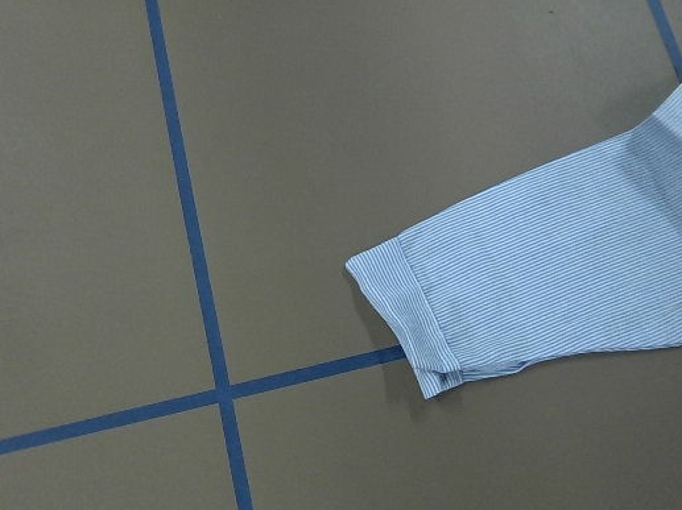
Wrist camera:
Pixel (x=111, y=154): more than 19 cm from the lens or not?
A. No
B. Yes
B

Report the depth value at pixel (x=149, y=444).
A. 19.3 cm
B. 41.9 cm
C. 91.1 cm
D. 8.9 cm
B

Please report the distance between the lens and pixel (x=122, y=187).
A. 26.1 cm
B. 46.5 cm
B

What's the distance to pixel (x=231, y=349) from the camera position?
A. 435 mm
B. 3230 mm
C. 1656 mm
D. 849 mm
A

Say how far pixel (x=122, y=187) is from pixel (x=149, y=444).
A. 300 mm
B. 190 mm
B

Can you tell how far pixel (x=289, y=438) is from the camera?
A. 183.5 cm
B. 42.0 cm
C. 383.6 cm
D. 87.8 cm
B

